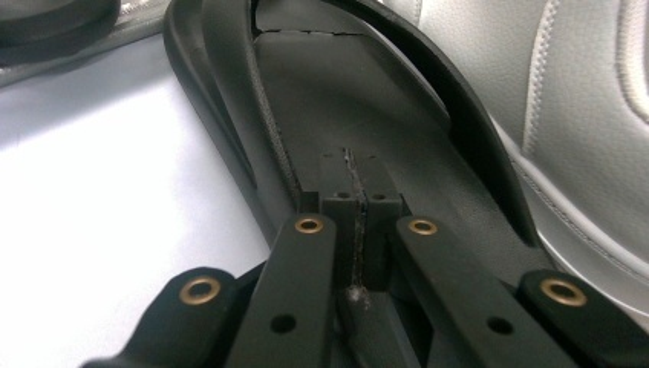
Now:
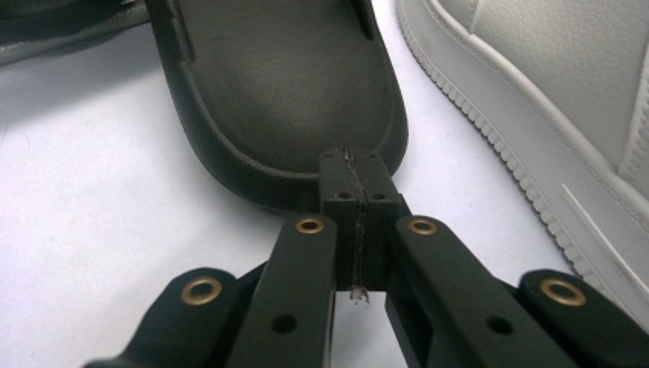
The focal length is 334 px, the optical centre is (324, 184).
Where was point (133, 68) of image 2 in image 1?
[126, 82]
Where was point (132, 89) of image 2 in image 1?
[126, 101]
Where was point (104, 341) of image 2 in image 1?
[117, 308]
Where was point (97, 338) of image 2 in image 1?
[111, 306]
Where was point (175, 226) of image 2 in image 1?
[171, 215]
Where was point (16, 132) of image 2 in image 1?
[26, 142]
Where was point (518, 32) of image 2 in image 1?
[450, 45]
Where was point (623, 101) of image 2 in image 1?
[521, 99]
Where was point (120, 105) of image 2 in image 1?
[116, 115]
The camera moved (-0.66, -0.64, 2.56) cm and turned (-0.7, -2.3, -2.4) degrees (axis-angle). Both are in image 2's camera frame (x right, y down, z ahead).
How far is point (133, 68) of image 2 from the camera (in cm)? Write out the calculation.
Match in image 1: (126, 82)
Lens distortion: small
With the camera's turn undone = (126, 82) rotated by (0.7, 2.3, 2.4) degrees = (147, 72)
Shift in x = 147 − 133 = 14 px
Pixels from centre = 147 − 324 = -177 px
Depth = (focal length × move right − pixels from centre × move ahead) ÷ shift = (334 × (-0.66) − (-177) × 2.56) ÷ 14 = (-220.44 − (-453.12)) ÷ 14 = 232.68 ÷ 14 = 16.6 cm
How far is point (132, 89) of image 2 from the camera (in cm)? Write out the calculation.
Match in image 1: (126, 101)
Lens distortion: small
With the camera's turn undone = (126, 101) rotated by (0.7, 2.3, 2.4) degrees = (147, 91)
Shift in x = 147 − 132 = 15 px
Pixels from centre = 147 − 324 = -177 px
Depth = (focal length × move right − pixels from centre × move ahead) ÷ shift = (334 × (-0.66) − (-177) × 2.56) ÷ 15 = (-220.44 − (-453.12)) ÷ 15 = 232.68 ÷ 15 = 15.5 cm
